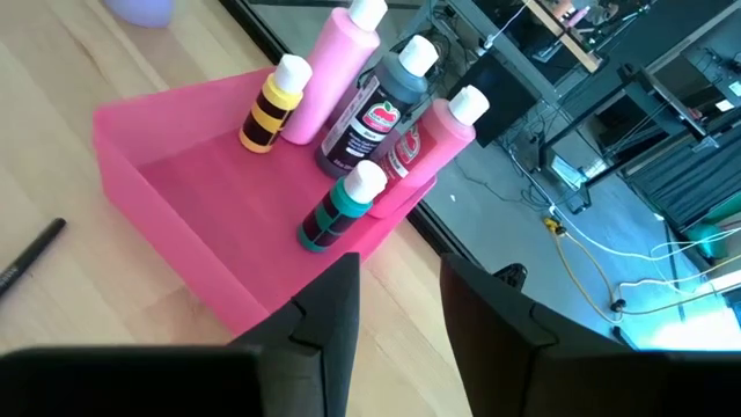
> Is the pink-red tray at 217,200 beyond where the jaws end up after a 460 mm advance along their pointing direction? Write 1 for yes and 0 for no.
0
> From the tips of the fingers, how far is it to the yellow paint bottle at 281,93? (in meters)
Around 0.255 m.
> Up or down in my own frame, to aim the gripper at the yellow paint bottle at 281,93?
Up.
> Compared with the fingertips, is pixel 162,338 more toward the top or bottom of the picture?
Bottom.
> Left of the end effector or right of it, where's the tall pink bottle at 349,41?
Left.
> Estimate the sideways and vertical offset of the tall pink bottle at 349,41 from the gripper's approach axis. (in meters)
Left by 0.028 m, up by 0.074 m.
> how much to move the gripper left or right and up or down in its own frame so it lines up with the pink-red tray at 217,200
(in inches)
Left by 5.5 in, down by 2.0 in.
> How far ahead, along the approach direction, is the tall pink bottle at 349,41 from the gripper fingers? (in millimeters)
Around 250 mm.
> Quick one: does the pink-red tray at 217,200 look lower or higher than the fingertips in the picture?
Higher.
